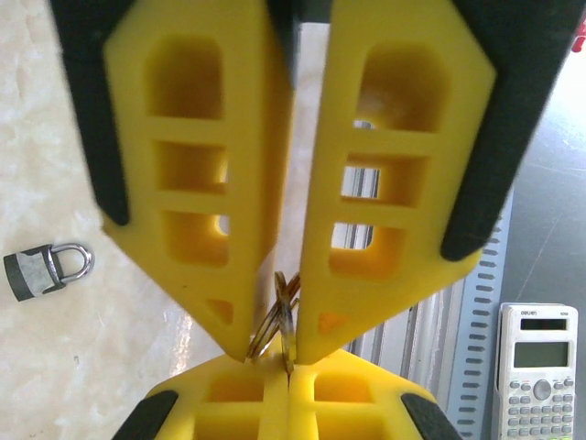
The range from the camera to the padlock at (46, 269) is 244 mm.
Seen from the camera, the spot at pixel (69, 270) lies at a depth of 253 mm.
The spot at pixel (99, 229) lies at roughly 257 mm from the camera.
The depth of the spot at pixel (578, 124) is 343 mm.
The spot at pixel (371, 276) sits 57 mm from the camera.
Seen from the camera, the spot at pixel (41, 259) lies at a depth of 243 mm.
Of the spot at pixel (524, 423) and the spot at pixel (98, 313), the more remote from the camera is the spot at pixel (524, 423).
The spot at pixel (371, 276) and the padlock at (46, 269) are 259 mm apart.
